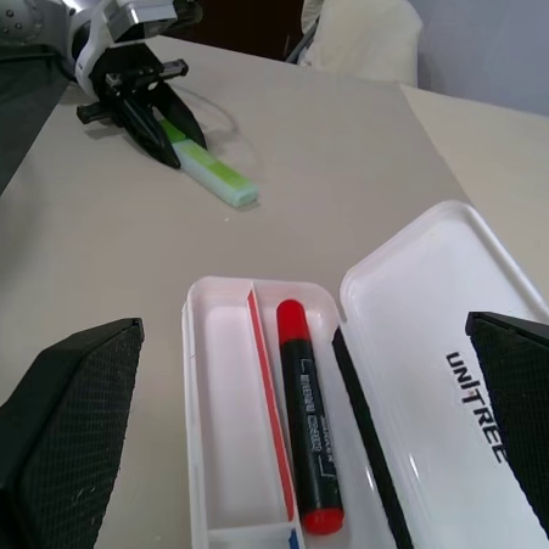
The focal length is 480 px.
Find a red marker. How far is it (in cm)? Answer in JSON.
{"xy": [317, 486], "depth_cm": 19.5}
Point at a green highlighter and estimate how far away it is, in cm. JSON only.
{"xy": [200, 164], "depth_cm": 36.5}
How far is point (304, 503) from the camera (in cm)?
19.4
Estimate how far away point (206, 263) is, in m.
0.311
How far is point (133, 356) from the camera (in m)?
0.096
